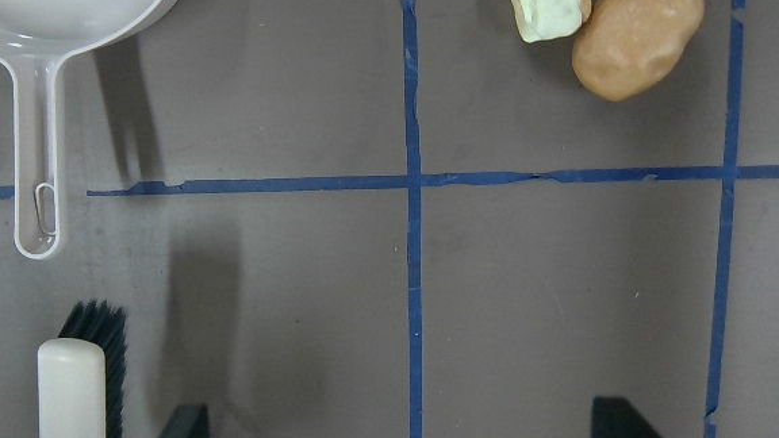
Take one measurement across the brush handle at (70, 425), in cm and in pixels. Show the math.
True span ≈ 3.8 cm
Edges: (39, 425), (104, 425)
Apparent span = 104 − 39 = 65 px
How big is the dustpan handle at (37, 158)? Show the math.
True span ≈ 13.2 cm
Edges: (33, 58), (42, 259)
Apparent span = √((42 − 33)² + (259 − 58)²) = 201 px
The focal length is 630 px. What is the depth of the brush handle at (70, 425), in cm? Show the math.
Depth = focal length × true span / apparent span = 630 × 3.8 / 65 = 36.8 cm
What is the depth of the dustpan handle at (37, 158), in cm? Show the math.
Depth = focal length × true span / apparent span = 630 × 13.2 / 201 = 41.4 cm
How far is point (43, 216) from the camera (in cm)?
40.5
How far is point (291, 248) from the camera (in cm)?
48.6
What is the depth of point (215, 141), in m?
0.474
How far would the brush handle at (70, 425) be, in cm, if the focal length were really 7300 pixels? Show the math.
Depth = focal length × true span / apparent span = 7300 × 3.8 / 65 = 426.8 cm
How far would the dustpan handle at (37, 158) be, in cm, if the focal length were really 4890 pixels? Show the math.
Depth = focal length × true span / apparent span = 4890 × 13.2 / 201 = 321.1 cm
